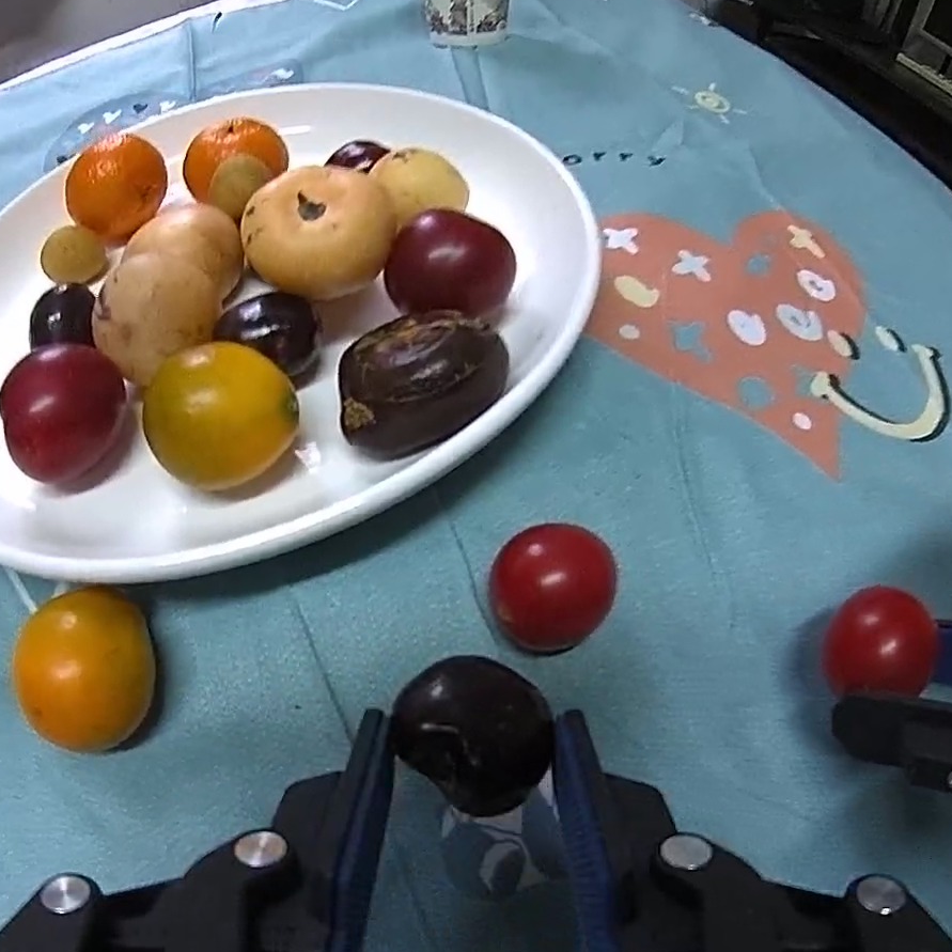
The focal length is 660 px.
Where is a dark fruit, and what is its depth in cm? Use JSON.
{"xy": [472, 728], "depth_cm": 11.6}
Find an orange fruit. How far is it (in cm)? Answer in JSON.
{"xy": [81, 655], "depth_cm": 12.9}
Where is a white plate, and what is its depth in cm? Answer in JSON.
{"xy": [135, 525], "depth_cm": 16.6}
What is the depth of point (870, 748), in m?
0.128
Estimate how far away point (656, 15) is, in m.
0.375
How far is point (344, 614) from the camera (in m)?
0.163
